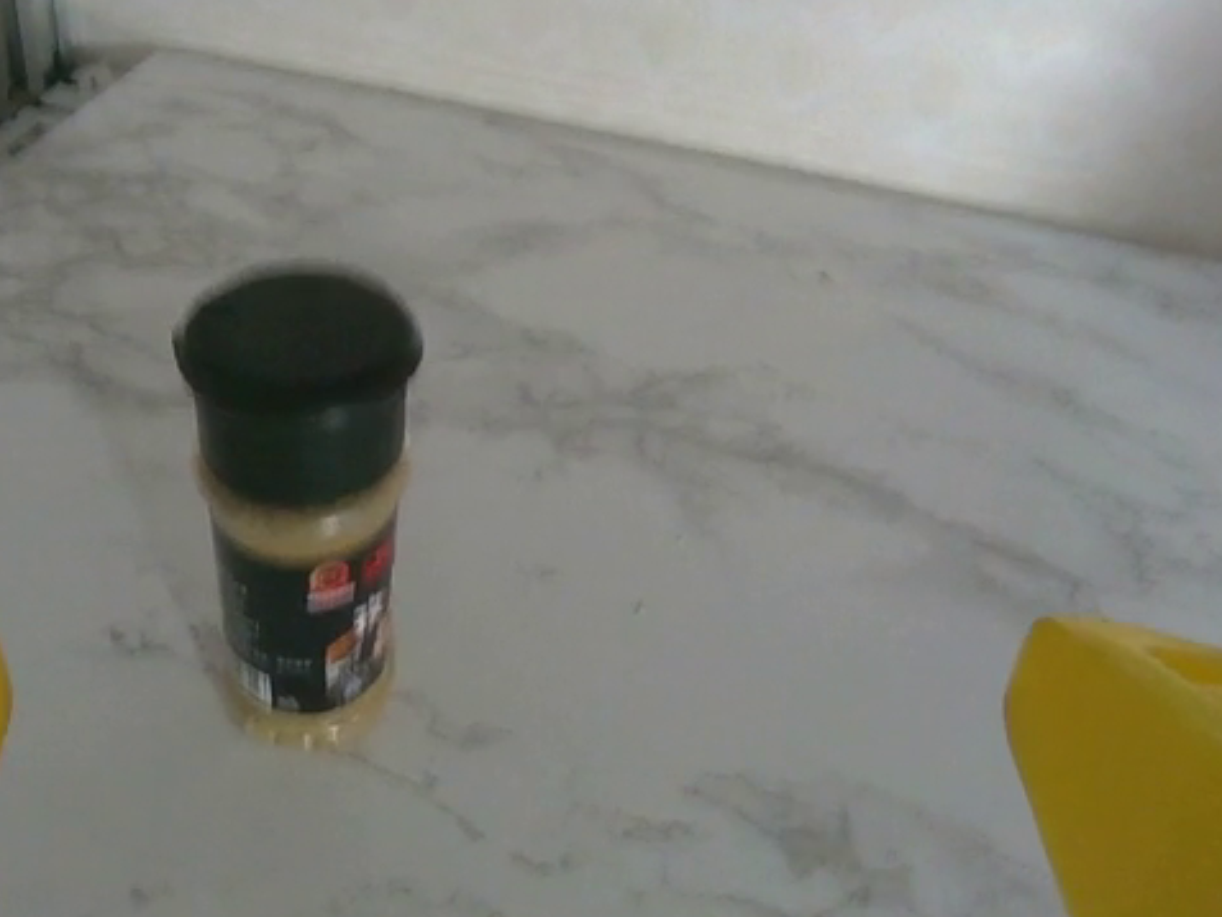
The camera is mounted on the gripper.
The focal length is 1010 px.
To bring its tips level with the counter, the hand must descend 13.0cm.
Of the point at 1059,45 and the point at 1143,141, the point at 1143,141 is lower.
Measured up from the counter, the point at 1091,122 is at 5.1cm.
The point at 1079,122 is 5.0cm above the counter.
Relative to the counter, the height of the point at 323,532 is 7.3cm.
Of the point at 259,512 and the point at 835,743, the point at 259,512 is higher.
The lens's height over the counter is 21.1cm.
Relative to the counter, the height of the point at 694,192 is 0.0cm.
